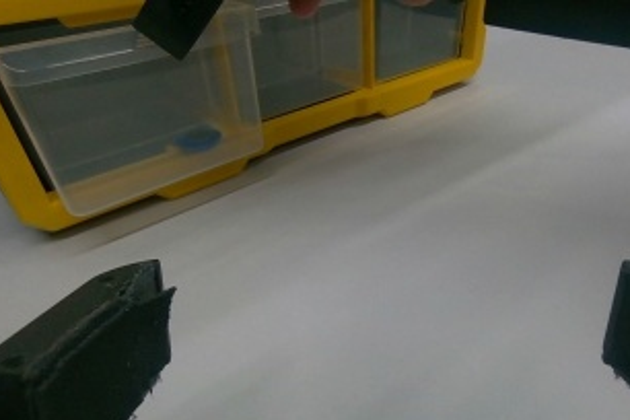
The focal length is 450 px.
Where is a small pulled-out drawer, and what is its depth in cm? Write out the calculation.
Location: (132, 118)
Edge pixels: (113, 25), (132, 199)
Span in pixels = √((132 − 113)² + (199 − 25)²) = 175 px
True span ≈ 9.1 cm
Depth = focal length × true span ÷ span in pixels = 450 × 9.1 ÷ 175 = 23.4 cm
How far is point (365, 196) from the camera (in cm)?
28.0
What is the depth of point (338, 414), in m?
0.16
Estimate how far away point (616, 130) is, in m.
0.34
